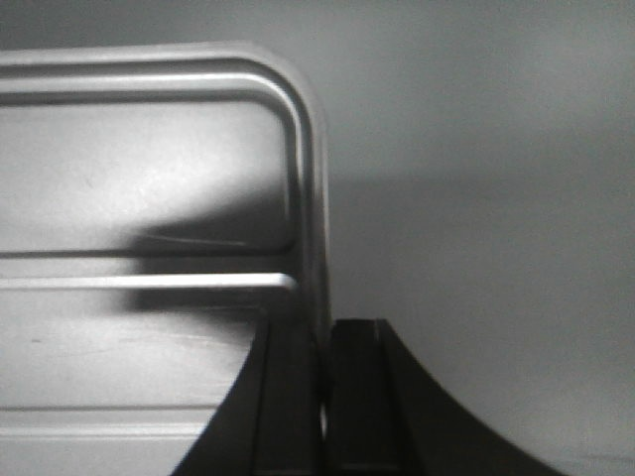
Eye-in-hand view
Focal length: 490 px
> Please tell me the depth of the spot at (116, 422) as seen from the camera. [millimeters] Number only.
141
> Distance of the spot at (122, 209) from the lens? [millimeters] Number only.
128
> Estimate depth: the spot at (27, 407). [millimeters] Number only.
143
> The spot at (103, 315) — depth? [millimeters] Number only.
136
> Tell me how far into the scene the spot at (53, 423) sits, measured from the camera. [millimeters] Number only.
143
